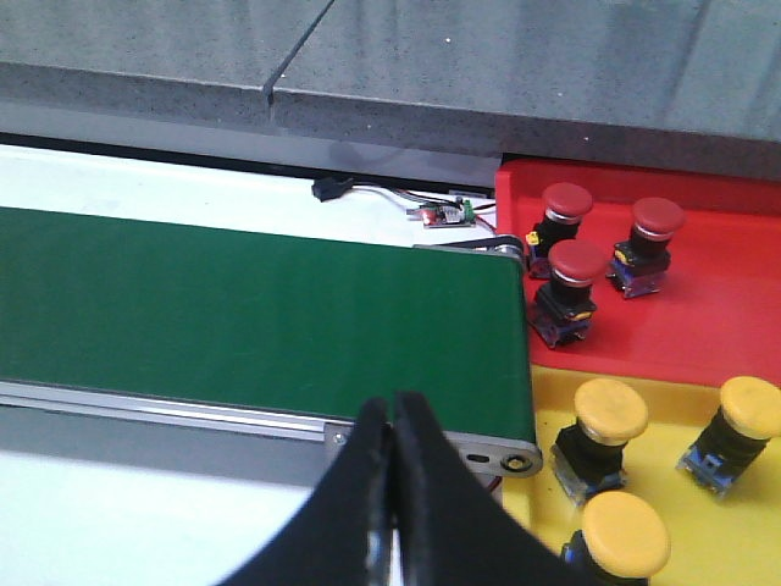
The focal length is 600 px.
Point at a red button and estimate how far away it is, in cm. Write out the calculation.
Position in the image: (568, 200)
Opposite edges: (544, 200), (592, 200)
Apparent size = 592 - 544 = 48 px
Actual size ~ 3.5 cm
Distance from the camera = focal length * actual size / apparent size = 600 * 3.5 / 48 = 43.8 cm
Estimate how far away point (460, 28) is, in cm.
67.9
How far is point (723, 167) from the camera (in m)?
0.530
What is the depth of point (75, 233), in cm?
42.0
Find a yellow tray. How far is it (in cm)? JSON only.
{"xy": [725, 540], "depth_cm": 34.2}
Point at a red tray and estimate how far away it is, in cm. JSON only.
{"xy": [705, 330], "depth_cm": 45.8}
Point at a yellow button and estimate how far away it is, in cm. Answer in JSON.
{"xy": [625, 534], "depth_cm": 26.3}
